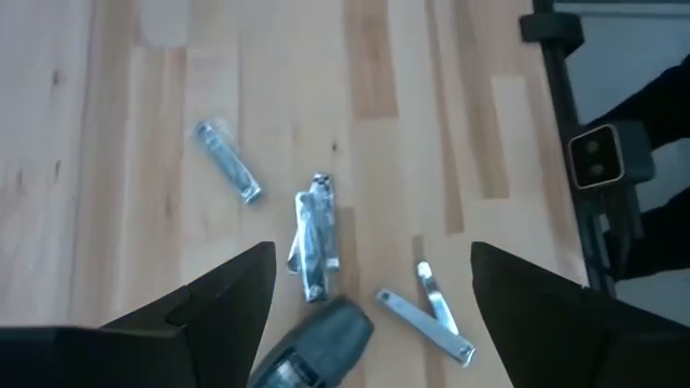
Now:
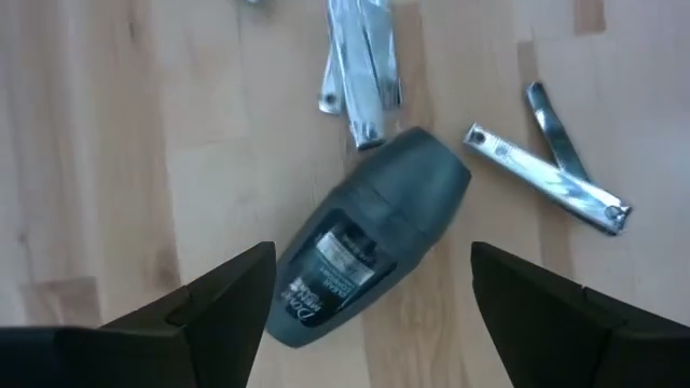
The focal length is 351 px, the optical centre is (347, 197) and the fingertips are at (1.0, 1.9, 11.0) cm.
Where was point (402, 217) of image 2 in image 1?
[330, 355]
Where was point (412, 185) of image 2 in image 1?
[336, 335]
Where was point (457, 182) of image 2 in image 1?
[364, 333]
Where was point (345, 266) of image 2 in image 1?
[294, 383]
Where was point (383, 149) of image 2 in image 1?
[322, 307]
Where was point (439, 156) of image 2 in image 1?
[354, 316]
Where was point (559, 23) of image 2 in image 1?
[436, 225]
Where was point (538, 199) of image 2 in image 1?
[423, 338]
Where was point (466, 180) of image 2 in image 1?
[370, 331]
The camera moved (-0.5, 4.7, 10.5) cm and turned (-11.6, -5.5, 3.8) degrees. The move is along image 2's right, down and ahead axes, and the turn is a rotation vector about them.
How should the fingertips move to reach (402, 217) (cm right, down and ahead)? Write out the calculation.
In image 1: (330, 355)
Lens distortion: small
Without the rotation = (330, 355) rotated by (11.6, 5.5, -3.8) degrees = (371, 275)
Parallax in y = 275 - 217 = 58 px
Pixels from centre = 275 - 197 = 78 px
Depth = (focal length * move down - pixels from centre * move ahead) / parallax = (351 * 4.7 - 78 * 10.5) / 58 = (1649.7 - 819) / 58 = 830.7 / 58 = 14.3 cm
Right of the camera = (x - centre x) * depth / focal length = (402 - 347) * 14.3 / 351 = 2.2 cm
Down from the camera = (y - centre y) * depth / focal length = (217 - 197) * 14.3 / 351 = 0.8 cm
From the fingertips = (right, down, depth) - fingertips = (2.2, 0.8, 14.3) - (1.0, 1.9, 11.0) = (1.2, -1.1, 3.3) cm
Would closing now pinch that exact spot? no
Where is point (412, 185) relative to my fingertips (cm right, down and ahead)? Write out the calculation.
In image 1: (336, 335)
Lens distortion: small
Without the rotation = (336, 335) rotated by (11.6, 5.5, -3.8) degrees = (376, 258)
Parallax in y = 258 - 185 = 73 px
Pixels from centre = 258 - 197 = 61 px
Depth = (focal length * move down - pixels from centre * move ahead) / parallax = (351 * 4.7 - 61 * 10.5) / 73 = (1649.7 - 640.5) / 73 = 1009.2 / 73 = 13.8 cm
Right of the camera = (x - centre x) * depth / focal length = (412 - 347) * 13.8 / 351 = 2.6 cm
Down from the camera = (y - centre y) * depth / focal length = (185 - 197) * 13.8 / 351 = -0.5 cm
From the fingertips = (right, down, depth) - fingertips = (2.6, -0.5, 13.8) - (1.0, 1.9, 11.0) = (1.6, -2.4, 2.8) cm
Would closing now pinch that exact spot? no
